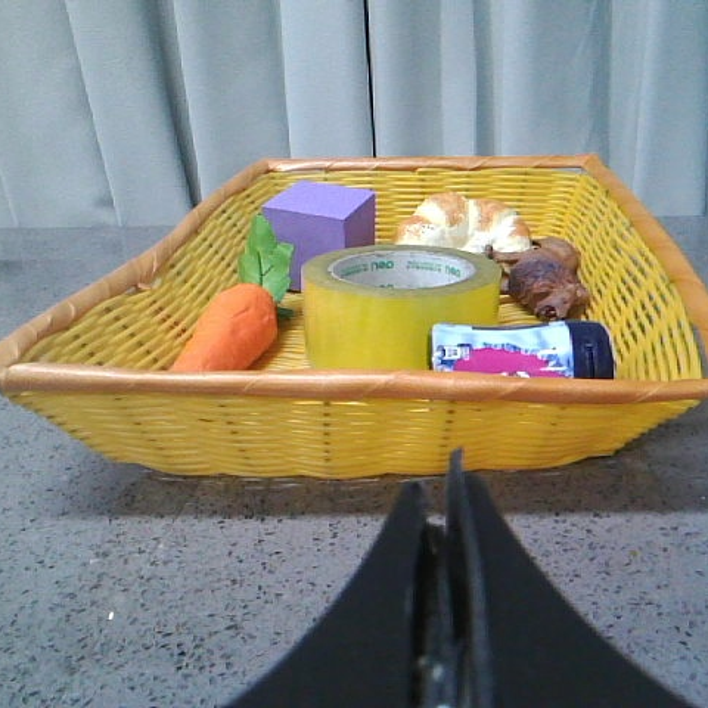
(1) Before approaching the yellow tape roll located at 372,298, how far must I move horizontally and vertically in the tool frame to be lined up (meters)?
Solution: Left 0.032 meters and down 0.036 meters.
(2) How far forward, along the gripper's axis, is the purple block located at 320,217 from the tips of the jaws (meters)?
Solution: 0.375 meters.
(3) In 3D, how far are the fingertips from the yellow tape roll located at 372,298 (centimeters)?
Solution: approx 24.5 centimeters
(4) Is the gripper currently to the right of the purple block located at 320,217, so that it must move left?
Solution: yes
